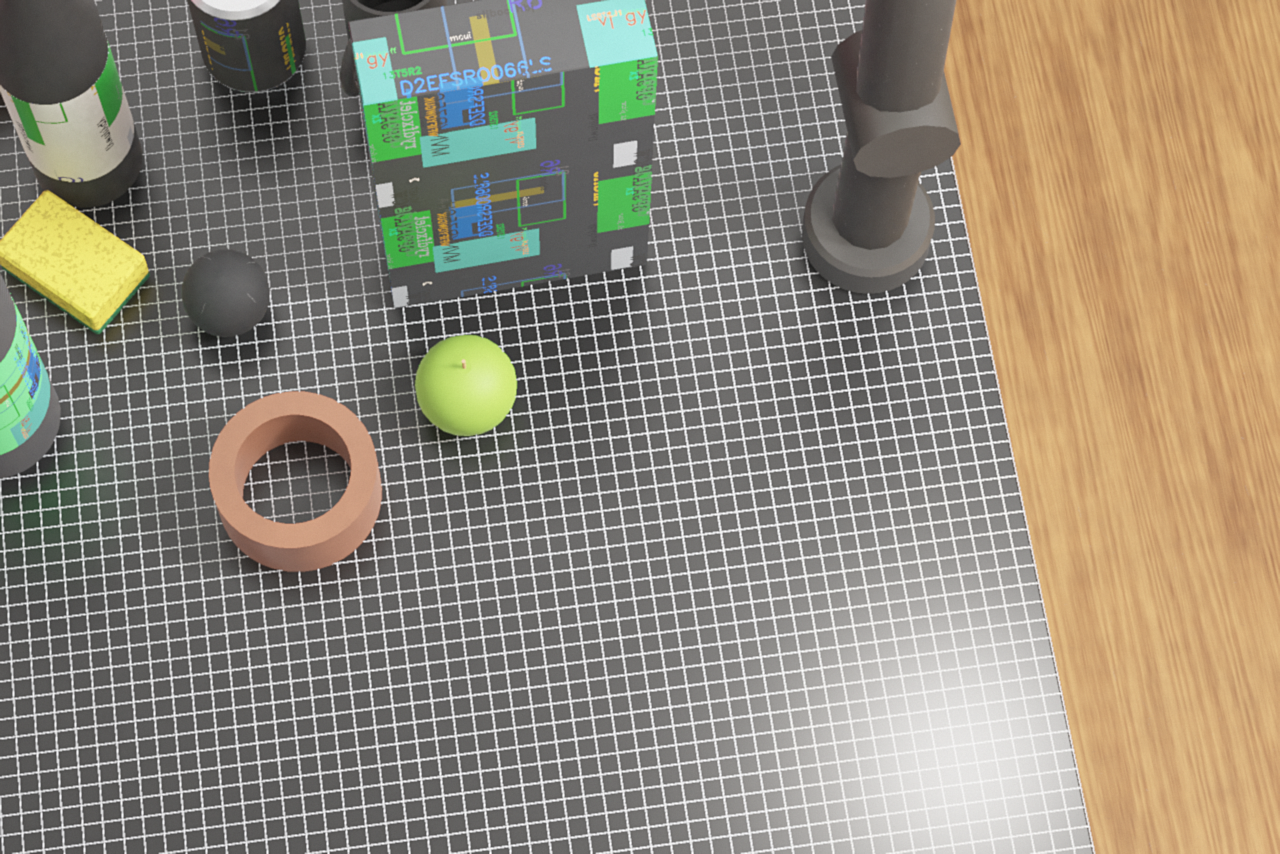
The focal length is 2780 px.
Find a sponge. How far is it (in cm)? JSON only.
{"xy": [72, 262], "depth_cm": 187.5}
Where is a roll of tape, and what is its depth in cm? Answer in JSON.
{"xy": [271, 432], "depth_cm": 183.8}
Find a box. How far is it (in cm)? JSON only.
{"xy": [508, 141], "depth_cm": 170.6}
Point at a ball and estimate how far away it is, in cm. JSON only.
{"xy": [225, 292], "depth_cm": 184.2}
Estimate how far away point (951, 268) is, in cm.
192.0
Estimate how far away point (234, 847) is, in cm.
176.3
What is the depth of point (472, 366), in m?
1.82
